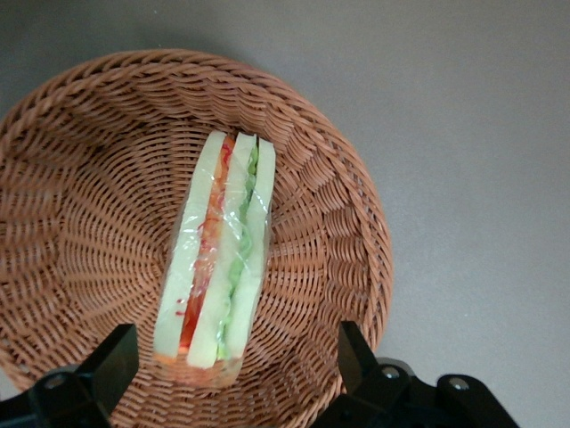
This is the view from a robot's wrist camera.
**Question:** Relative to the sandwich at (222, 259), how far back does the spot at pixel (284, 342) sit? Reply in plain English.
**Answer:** The spot at pixel (284, 342) is more remote from the camera than the sandwich at (222, 259) by 0.088 m.

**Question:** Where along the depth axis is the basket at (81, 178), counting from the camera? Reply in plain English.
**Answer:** The z-distance from the camera to the basket at (81, 178) is 0.256 m.

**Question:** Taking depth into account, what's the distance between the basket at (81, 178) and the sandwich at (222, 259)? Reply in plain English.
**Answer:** As the crow flies, the basket at (81, 178) to the sandwich at (222, 259) is 0.141 m.

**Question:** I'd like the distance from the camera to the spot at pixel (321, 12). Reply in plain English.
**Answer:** In camera coordinates, the spot at pixel (321, 12) has a depth of 0.256 m.

